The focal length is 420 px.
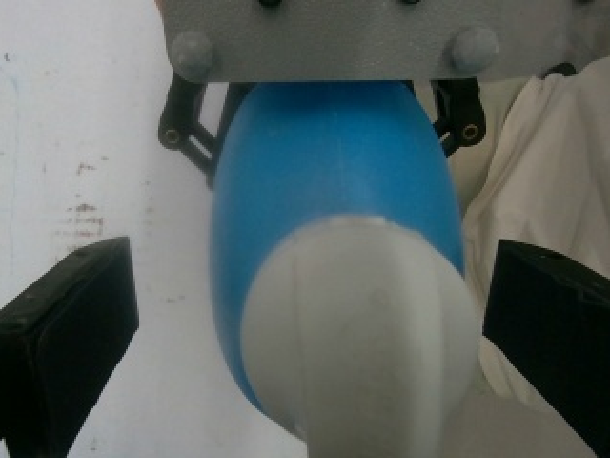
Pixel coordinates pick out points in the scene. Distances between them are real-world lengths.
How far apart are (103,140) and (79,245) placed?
0.296 feet

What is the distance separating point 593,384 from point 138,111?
34.2cm

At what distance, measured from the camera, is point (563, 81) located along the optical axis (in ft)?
1.50

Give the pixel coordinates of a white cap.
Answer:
(361, 325)

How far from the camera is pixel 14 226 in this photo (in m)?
0.33

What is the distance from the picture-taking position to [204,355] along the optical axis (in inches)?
13.41

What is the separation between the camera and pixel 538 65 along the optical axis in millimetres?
1215

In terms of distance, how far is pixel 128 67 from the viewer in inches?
13.03

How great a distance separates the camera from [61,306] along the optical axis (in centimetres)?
6.7

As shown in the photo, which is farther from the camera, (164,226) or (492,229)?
(492,229)

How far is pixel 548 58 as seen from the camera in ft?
3.99

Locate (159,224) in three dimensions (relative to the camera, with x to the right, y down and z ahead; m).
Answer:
(-0.122, -0.004, 0.336)

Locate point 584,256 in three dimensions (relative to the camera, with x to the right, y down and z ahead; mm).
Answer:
(233, 23, 367)

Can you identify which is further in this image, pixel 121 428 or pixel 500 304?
pixel 121 428

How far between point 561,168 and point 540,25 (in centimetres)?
104.0

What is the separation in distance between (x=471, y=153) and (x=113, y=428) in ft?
1.46

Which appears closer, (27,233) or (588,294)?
(588,294)

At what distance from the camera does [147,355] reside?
0.34m
